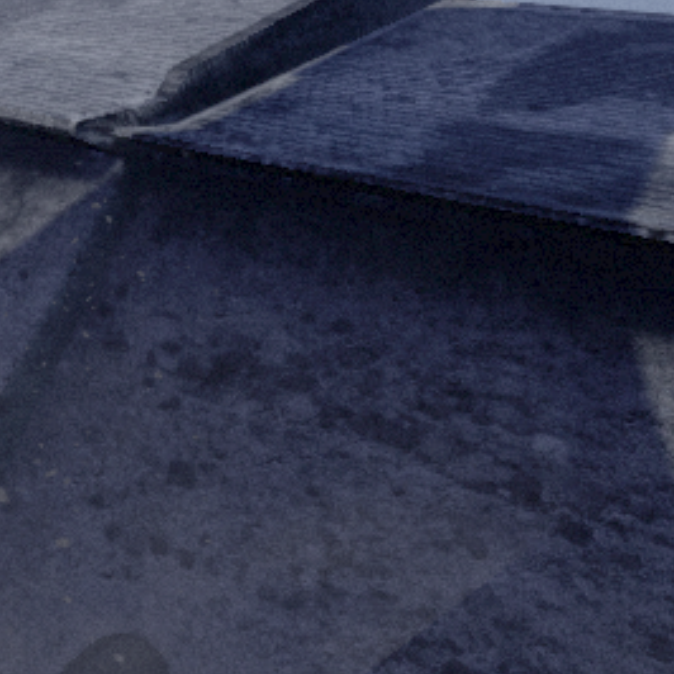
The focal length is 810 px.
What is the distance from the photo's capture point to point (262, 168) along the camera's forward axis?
18.8ft

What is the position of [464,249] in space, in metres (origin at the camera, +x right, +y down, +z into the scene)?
(0.85, -0.60, 5.27)

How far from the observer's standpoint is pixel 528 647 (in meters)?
4.49

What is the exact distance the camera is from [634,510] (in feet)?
14.7

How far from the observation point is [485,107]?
661cm

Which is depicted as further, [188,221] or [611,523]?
[188,221]

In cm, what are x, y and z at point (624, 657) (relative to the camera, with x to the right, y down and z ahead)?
(146, 157, 431)

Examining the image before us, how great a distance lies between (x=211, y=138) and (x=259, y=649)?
347cm

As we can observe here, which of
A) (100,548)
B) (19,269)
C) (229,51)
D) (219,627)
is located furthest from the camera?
(229,51)

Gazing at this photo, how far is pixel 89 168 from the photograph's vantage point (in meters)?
6.26

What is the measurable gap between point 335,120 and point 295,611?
3656 mm

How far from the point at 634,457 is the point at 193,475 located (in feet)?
9.02

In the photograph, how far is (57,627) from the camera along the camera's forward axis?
556 cm

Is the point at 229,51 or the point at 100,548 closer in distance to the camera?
the point at 100,548

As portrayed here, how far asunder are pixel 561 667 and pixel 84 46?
670 cm

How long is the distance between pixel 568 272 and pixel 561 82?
9.74 feet

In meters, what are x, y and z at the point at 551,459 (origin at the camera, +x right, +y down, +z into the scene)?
(1.22, 0.66, 4.71)

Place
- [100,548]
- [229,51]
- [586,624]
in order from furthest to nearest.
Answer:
1. [229,51]
2. [100,548]
3. [586,624]

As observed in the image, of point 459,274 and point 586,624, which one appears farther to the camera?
point 459,274

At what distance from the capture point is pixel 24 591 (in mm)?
5731

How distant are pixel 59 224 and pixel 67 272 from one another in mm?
428

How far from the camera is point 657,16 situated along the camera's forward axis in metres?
9.19

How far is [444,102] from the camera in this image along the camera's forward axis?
6.76 metres
